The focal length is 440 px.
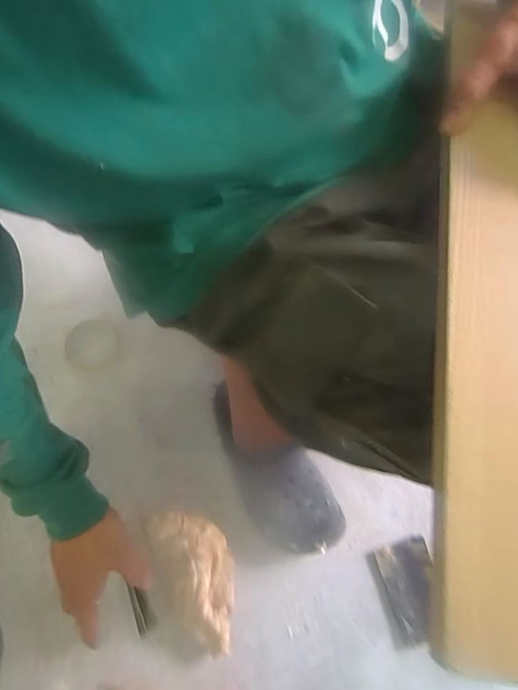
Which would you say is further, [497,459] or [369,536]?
[369,536]

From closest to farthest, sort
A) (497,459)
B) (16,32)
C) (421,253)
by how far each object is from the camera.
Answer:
(16,32) → (497,459) → (421,253)

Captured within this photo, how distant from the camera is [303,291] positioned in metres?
0.300

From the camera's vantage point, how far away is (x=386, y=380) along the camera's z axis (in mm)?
298

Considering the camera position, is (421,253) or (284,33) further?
(421,253)

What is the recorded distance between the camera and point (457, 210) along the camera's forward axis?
0.942ft

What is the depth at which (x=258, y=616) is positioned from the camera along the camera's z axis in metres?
0.556

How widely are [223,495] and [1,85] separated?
0.528 metres

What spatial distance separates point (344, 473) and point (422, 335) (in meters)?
0.394

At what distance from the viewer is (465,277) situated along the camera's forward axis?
271 mm

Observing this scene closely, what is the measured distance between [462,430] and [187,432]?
0.466 meters

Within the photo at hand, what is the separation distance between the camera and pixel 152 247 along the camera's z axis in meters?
0.322

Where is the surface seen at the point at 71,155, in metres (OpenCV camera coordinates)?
(-0.096, -0.097, 0.227)

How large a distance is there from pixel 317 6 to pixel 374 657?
2.135 ft

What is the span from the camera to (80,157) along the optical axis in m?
0.230

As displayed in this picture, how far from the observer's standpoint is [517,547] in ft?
0.714

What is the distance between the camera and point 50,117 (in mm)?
211

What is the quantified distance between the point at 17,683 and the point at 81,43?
66.0 cm

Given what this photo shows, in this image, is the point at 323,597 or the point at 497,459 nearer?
the point at 497,459

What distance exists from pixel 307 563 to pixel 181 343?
0.358 m

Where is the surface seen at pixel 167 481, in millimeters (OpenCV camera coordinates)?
(-128, 189, 615)

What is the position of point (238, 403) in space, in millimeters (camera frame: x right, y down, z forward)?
(-26, 75, 569)

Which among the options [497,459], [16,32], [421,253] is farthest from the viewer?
[421,253]
